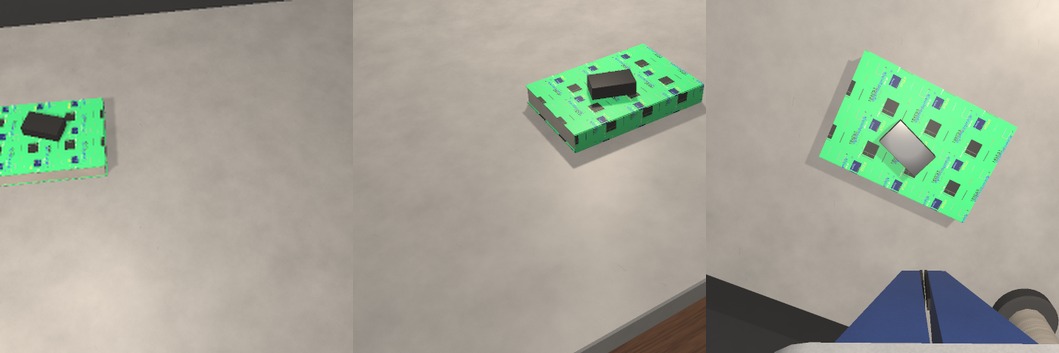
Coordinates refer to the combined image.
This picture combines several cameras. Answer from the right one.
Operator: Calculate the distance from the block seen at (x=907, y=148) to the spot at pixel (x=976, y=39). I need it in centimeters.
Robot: 15 cm
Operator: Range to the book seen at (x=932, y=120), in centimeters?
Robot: 37 cm
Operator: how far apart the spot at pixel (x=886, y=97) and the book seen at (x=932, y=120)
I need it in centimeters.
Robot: 6 cm
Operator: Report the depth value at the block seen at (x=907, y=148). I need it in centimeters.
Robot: 37 cm
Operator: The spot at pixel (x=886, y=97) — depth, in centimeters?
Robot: 37 cm
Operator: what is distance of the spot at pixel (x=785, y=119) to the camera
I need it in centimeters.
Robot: 41 cm
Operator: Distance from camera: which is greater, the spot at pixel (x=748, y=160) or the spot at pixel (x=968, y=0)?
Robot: The spot at pixel (x=748, y=160)
